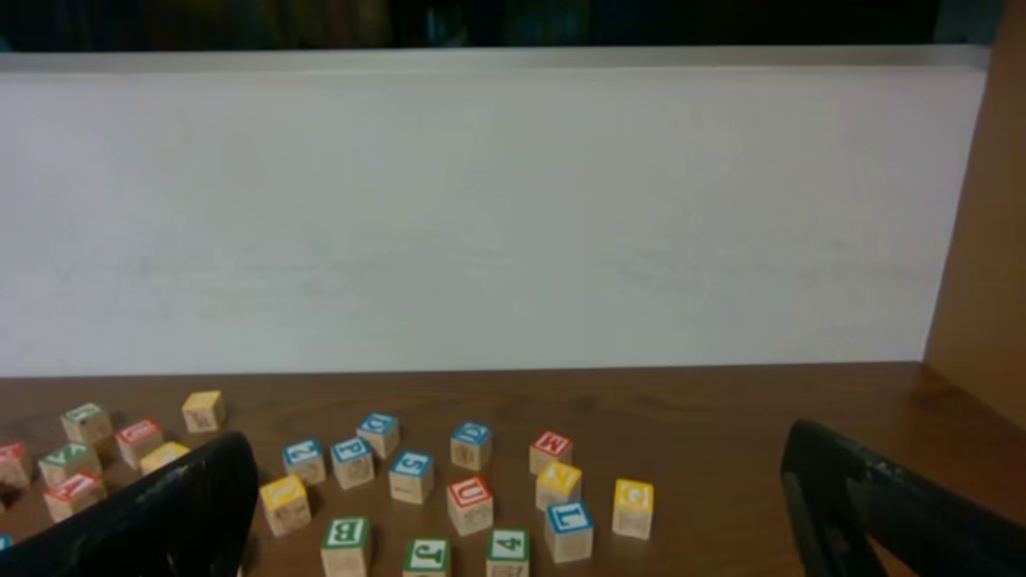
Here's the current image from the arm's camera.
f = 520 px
Looking at the picture, what's the actual width of the fish-picture cube seen at x=350, y=451? Reply in plain English.
Answer:
Maybe 1.3 inches.
Estimate depth: the fish-picture cube seen at x=350, y=451. Reply in plain English.
Answer:
Somewhere near 18.6 inches.
I want to know how far the yellow cube seen at x=557, y=489 is from the camera. Reply in plain English.
Answer:
That's 16.9 inches.
